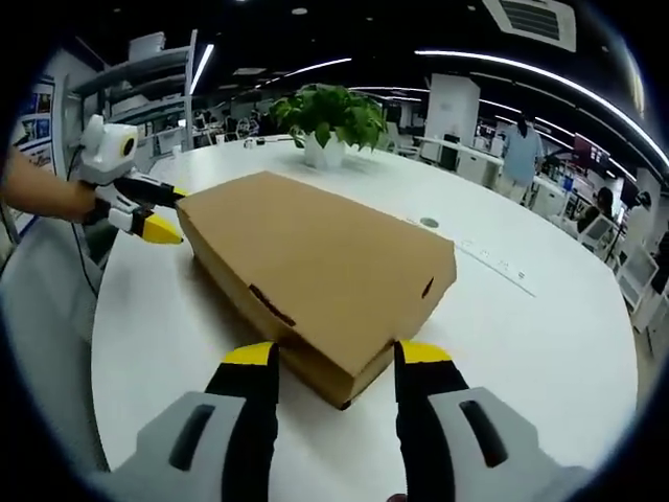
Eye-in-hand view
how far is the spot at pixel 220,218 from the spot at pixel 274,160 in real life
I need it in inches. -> 27.3
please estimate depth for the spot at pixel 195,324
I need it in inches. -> 7.5
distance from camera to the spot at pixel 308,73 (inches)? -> 198.7
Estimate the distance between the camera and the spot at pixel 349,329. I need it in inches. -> 4.0
